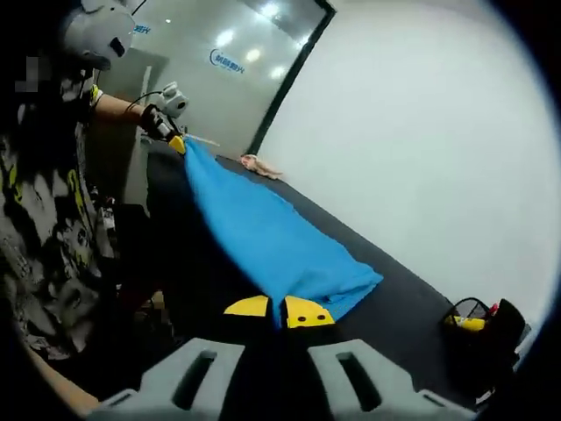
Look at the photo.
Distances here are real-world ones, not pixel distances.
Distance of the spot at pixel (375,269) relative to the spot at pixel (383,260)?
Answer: 5.4 inches
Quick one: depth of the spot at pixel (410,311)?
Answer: 9.9 inches
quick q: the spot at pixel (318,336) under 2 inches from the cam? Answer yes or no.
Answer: no
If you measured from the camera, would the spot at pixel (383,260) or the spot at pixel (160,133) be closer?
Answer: the spot at pixel (160,133)
